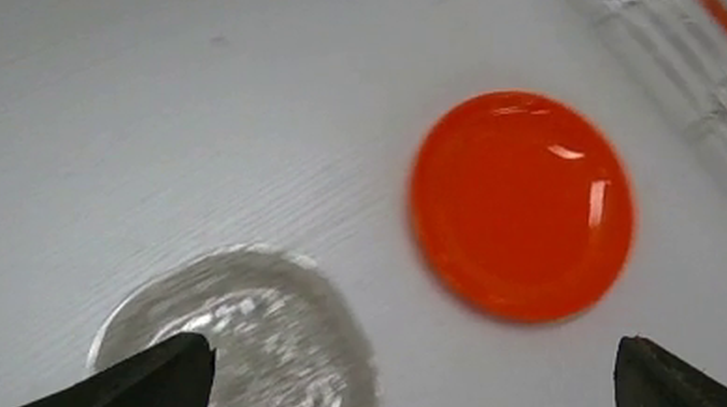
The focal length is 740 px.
### Hey, quick question: would the orange plate @ 520,193 be narrow enough for the gripper if the fingers open to 100 millimetres? True or false?
False

### To get the orange plate @ 520,193 to the horizontal middle of the wrist-camera image, which way does it need to be moved sideways?
left

